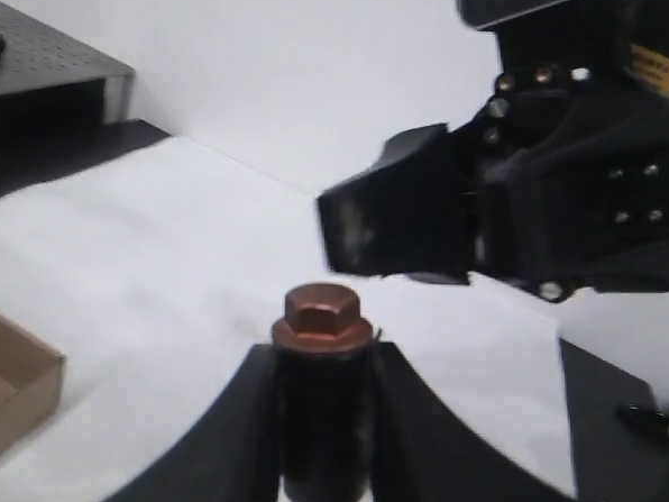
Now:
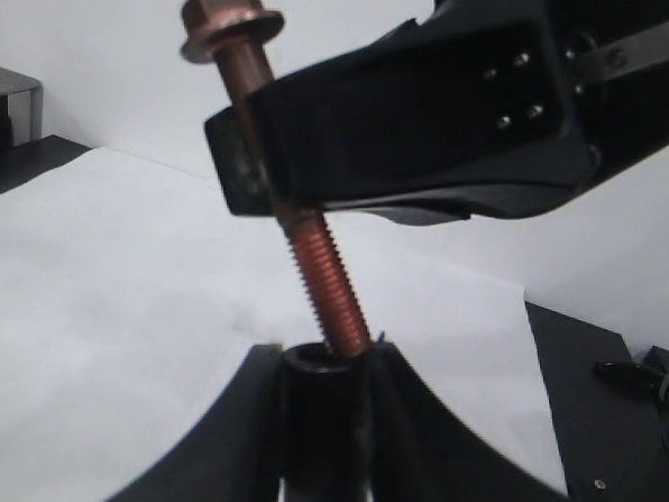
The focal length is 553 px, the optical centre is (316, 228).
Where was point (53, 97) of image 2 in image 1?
[144, 84]
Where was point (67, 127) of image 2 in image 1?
[154, 114]
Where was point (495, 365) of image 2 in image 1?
[521, 389]
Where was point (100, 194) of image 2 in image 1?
[175, 178]
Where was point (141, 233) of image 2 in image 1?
[208, 218]
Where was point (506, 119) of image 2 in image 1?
moved
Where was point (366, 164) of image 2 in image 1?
moved
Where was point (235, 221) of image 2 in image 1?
[291, 220]
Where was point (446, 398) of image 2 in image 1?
[471, 410]
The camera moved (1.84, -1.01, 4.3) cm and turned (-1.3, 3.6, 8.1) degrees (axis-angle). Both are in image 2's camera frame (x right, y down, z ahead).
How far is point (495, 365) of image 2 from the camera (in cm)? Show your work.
Match in image 1: (521, 389)
Lens distortion: small
With the camera's turn undone = (521, 389) rotated by (1.3, -3.6, -8.1) degrees = (500, 345)
Disparity in y = 345 - 365 = -20 px
Pixels from centre = 345 - 228 = 117 px
Depth = (focal length * move down - pixels from centre * move ahead) / disparity = (553 * (-1.01) - 117 * 4.3) / (-20) = (-558.53 - 503.1) / (-20) = -1061.63 / (-20) = 53.1 cm
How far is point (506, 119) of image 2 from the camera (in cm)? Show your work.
Match in image 1: it moved, so can't triangulate
Depth ~ 12.0 cm
